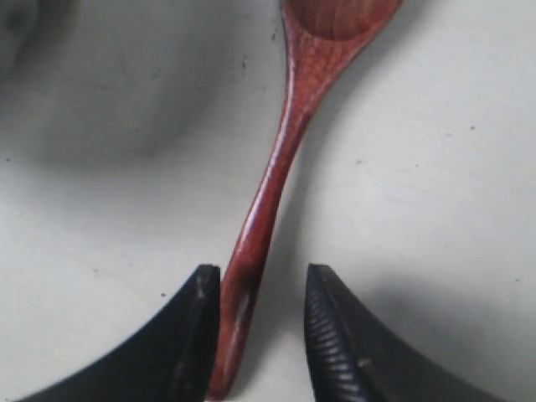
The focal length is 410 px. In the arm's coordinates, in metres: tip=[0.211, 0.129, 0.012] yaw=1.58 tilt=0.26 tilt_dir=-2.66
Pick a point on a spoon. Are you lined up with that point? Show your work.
Spoon: at (292, 126)
Spot straight below the gripper: (273, 264)
Error right in the image ≈ 0.006 m
Error up in the image ≈ 0.048 m
Image right, in the arm's axes = (cos(yaw), sin(yaw)) = (cos(1.58), sin(1.58)) = (-0.009, 1.000)
Image up, in the arm's axes = (-sin(yaw), cos(yaw)) = (-1.000, -0.009)
Move = error right * image right + error up * image up = 0.006 * (-0.009, 1.000) + 0.048 * (-1.000, -0.009) = (-0.048, 0.006) m
New position = tip + move = (0.211, 0.129) + (-0.048, 0.006) = (0.163, 0.135) m
Length of the move = sqrt((-0.048)^2 + 0.006^2) = 0.048 m
Lined up (within 0.02 m)? 0.048 >= 0.02, so no
